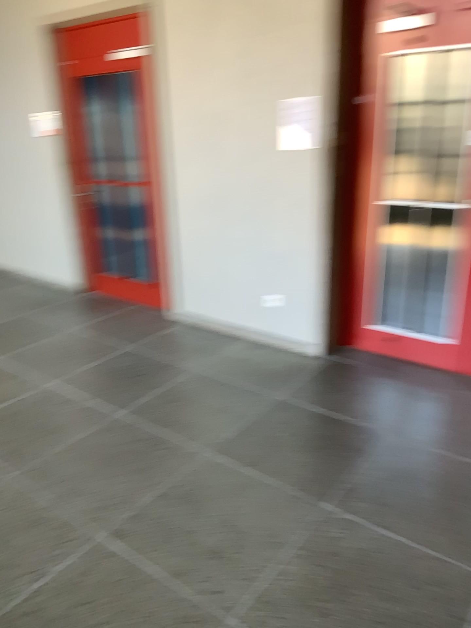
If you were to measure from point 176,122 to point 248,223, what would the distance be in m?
0.88

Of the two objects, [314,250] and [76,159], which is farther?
[76,159]

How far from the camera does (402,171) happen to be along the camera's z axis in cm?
331

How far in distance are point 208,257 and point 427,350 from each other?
1.72 m

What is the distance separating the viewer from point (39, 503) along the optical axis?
7.67ft

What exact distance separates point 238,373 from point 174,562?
162 cm

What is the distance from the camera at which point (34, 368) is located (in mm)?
3684

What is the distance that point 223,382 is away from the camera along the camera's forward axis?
133 inches

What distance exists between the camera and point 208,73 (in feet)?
11.7

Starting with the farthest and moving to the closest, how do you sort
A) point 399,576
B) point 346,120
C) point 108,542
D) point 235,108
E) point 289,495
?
point 235,108 → point 346,120 → point 289,495 → point 108,542 → point 399,576

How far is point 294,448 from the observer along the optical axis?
105 inches

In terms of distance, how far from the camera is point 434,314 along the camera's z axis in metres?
3.40

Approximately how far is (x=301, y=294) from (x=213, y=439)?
1.41 metres

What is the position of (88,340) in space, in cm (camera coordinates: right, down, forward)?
(-114, 26, 408)

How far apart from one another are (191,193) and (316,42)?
1.32 m

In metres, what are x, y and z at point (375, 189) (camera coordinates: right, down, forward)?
(0.87, -0.73, 3.24)

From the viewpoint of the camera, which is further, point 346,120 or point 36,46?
point 36,46

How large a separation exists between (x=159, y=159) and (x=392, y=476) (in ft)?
9.09

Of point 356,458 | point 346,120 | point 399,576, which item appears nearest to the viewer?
point 399,576

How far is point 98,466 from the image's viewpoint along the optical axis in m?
2.58

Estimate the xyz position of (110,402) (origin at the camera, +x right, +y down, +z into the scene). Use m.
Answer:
(-0.76, 0.58, 3.18)

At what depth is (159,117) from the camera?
3.84 meters

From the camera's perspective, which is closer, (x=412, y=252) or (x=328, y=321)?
(x=412, y=252)
